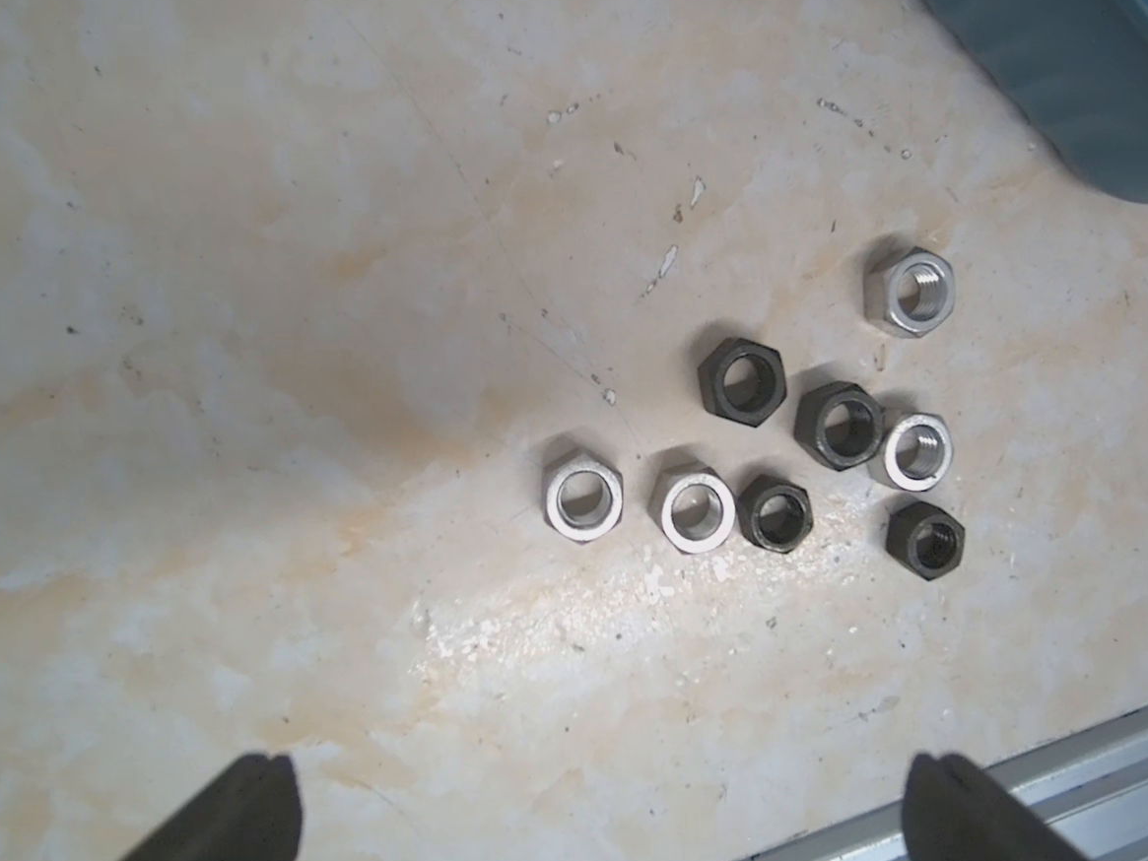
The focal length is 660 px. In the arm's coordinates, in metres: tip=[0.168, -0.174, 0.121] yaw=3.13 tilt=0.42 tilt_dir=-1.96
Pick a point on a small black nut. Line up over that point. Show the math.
Small black nut: pixel (844, 447)
Going straight down, the gripper lands at: (522, 540)
Offset right in the picture ≈ 0.101 m
Offset up in the picture ≈ 0.026 m
Picture right, in the arm's axes = (cos(yaw), sin(yaw)) = (cos(3.13), sin(3.13)) = (-1.000, 0.012)
Picture up, in the arm's axes = (-sin(yaw), cos(yaw)) = (-0.012, -1.000)
Move = offset right * picture right + offset up * picture up = 0.101 * (-1.000, 0.012) + 0.026 * (-0.012, -1.000) = (-0.101, -0.025) m
New position = tip + move = (0.168, -0.174) + (-0.101, -0.025) = (0.067, -0.199) m
Distance to move = sqrt((-0.101)^2 + (-0.025)^2) = 0.104 m
Lined up already (within 0.02 m)? 0.104 >= 0.02, so no
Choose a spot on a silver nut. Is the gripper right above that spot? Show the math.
Silver nut: pixel (910, 287)
Going straight down, the gripper lands at: (522, 540)
Offset right in the picture ≈ 0.125 m
Offset up in the picture ≈ 0.074 m
Picture right, in the arm's axes = (cos(yaw), sin(yaw)) = (cos(3.13), sin(3.13)) = (-1.000, 0.012)
Picture up, in the arm's axes = (-sin(yaw), cos(yaw)) = (-0.012, -1.000)
Move = offset right * picture right + offset up * picture up = 0.125 * (-1.000, 0.012) + 0.074 * (-0.012, -1.000) = (-0.126, -0.072) m
New position = tip + move = (0.168, -0.174) + (-0.126, -0.072) = (0.042, -0.246) m
Distance to move = sqrt((-0.126)^2 + (-0.072)^2) = 0.145 m
Lined up (within 0.02 m)? 0.145 >= 0.02, so no
